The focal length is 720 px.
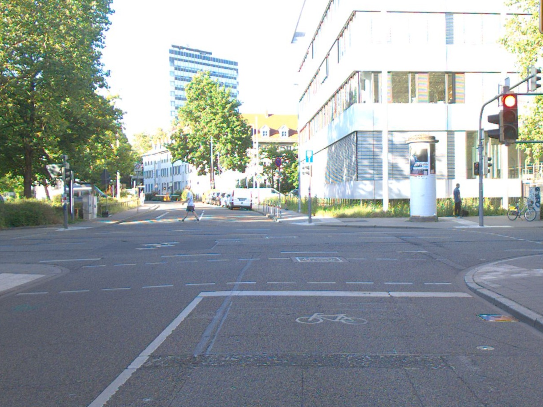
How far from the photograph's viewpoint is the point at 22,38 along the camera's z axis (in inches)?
1441

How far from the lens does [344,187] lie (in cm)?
5256

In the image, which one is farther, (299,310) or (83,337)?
(299,310)

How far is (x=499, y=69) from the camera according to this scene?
46.9 metres

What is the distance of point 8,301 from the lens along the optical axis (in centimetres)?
1200

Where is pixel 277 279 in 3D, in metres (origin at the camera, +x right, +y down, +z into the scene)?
(0.12, 1.30, 12.94)

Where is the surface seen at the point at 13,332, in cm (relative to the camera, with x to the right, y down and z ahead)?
(-311, 149, 907)

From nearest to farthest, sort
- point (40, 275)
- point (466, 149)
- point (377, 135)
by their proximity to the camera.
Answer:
point (40, 275) → point (377, 135) → point (466, 149)

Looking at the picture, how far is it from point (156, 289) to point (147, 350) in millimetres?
5010

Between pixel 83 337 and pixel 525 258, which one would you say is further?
pixel 525 258

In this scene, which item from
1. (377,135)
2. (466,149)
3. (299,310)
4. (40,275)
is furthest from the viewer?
(466,149)

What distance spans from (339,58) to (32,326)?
48256 millimetres

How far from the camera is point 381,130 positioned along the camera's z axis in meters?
46.7

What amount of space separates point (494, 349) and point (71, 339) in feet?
15.2

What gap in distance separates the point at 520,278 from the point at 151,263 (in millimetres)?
8369

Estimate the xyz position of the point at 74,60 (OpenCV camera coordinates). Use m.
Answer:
(-9.21, -6.42, 34.72)

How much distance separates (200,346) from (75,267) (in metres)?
10.2

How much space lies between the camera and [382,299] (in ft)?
35.0

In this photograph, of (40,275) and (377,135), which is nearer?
(40,275)

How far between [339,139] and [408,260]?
3897 centimetres

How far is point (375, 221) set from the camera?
3625 cm

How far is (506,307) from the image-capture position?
1014 cm

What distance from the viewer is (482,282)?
1239 cm
